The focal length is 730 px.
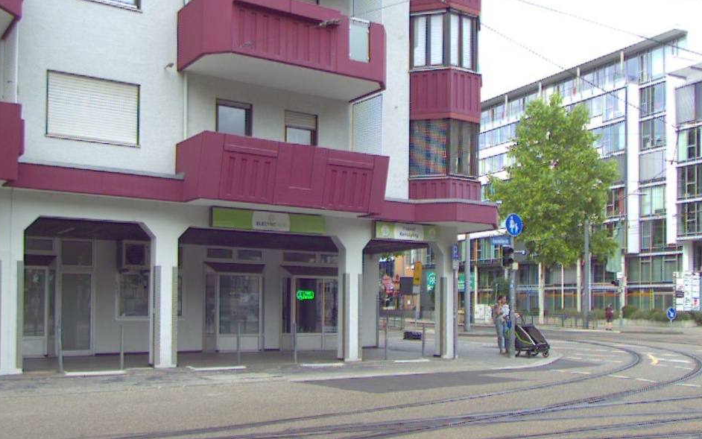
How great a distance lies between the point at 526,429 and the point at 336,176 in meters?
9.25

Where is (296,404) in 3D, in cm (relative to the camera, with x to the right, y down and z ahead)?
(-72, 231, 940)

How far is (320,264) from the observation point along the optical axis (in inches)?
877

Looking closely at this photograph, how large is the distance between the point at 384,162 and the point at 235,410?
11153 mm

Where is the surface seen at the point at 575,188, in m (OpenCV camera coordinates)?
(14.16, -1.80, 49.60)

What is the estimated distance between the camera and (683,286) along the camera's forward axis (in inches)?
2431

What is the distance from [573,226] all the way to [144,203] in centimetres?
4151

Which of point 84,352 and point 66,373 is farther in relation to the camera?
point 84,352

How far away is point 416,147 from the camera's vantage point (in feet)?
65.2

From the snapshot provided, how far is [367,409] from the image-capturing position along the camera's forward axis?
9.16 meters

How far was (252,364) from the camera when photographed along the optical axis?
1480 centimetres

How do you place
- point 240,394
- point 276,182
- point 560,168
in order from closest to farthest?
1. point 240,394
2. point 276,182
3. point 560,168

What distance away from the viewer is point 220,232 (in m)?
20.5

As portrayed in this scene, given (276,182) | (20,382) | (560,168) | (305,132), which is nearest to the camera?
(20,382)

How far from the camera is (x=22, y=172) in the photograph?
13.1m

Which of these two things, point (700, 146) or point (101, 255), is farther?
point (700, 146)

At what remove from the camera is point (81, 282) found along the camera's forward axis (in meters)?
18.1

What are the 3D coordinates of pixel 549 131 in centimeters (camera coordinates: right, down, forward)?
(1314, -558, 5224)

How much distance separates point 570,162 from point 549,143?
6.18 feet

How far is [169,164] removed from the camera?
15.5m

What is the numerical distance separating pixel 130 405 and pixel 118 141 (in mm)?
7165

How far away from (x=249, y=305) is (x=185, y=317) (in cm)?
192

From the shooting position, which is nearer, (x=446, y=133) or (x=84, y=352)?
(x=84, y=352)
